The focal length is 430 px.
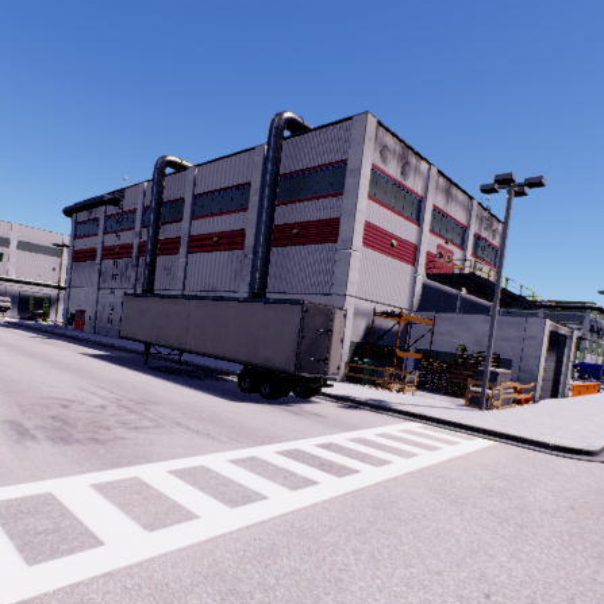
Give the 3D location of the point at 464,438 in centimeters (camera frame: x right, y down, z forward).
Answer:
(517, 442, 1388)

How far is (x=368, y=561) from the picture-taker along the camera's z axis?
204 inches

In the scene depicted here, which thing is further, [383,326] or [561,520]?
[383,326]

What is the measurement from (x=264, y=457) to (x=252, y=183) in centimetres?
2483

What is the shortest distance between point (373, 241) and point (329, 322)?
1165 cm

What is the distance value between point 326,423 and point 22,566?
33.5 ft

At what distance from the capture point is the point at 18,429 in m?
8.71

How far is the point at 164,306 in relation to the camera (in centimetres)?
2290

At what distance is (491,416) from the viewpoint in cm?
1774

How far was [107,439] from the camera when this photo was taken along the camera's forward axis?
28.8 ft

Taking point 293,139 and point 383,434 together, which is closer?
point 383,434

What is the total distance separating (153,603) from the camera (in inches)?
149

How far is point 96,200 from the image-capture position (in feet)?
146

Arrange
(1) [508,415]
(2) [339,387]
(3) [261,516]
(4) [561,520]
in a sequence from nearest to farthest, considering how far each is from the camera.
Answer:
(3) [261,516], (4) [561,520], (1) [508,415], (2) [339,387]

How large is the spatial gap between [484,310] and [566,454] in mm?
30338

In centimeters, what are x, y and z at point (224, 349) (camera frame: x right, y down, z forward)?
(-346, 214, 1892)

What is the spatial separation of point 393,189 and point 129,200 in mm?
27240

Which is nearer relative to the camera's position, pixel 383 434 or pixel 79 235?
pixel 383 434

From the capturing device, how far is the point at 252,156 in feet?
103

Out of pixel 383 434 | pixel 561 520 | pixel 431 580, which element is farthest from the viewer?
pixel 383 434

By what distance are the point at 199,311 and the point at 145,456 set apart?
13.0 m

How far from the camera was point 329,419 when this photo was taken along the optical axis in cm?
1423

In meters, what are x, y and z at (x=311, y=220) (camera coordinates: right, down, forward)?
(0.48, -4.81, 27.15)
